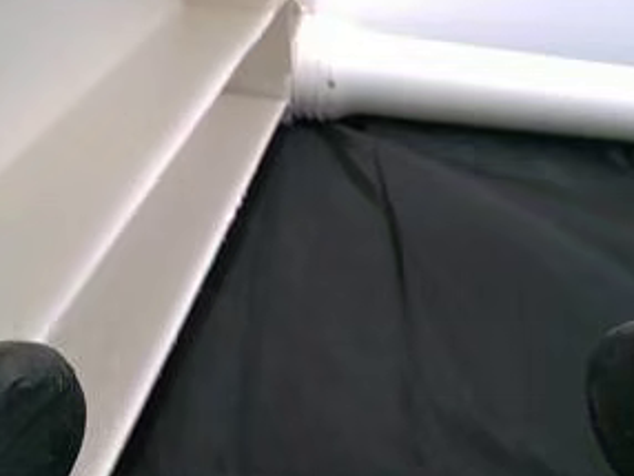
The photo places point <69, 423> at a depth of 9.6 cm.
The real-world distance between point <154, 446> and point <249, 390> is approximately 4.0 cm.
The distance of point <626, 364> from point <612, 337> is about 0.6 cm.
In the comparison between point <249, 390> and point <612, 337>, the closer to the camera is point <612, 337>.
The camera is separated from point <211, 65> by 29.5 cm.
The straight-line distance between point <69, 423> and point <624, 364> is 6.0 cm.
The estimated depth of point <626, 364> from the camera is 9.7 cm.
